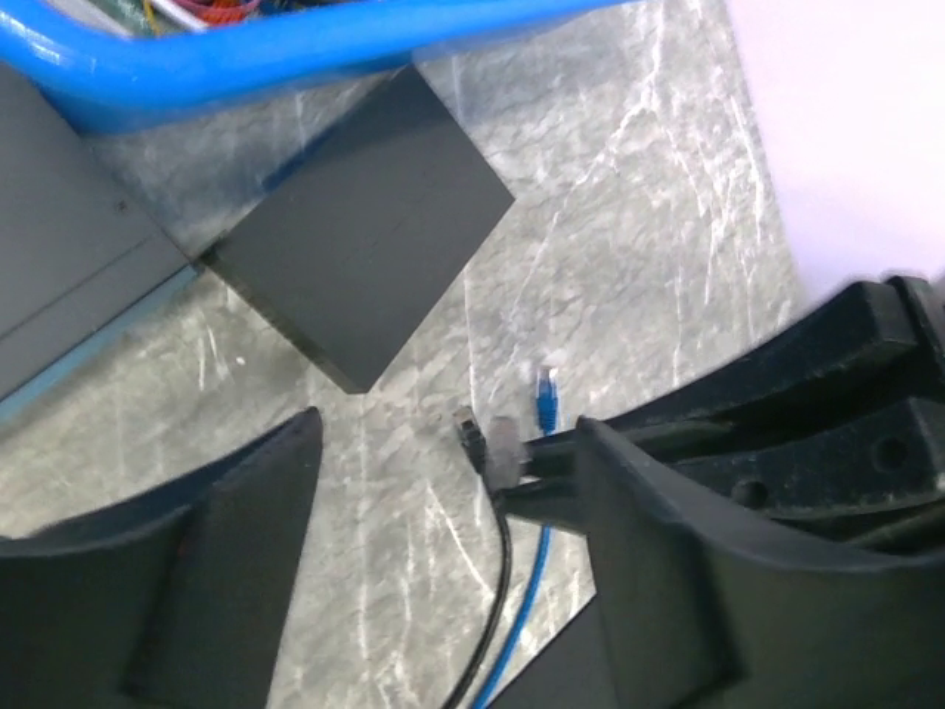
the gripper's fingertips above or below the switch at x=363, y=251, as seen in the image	below
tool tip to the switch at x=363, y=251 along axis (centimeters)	15
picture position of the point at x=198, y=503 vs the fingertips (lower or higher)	lower
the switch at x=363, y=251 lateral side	left
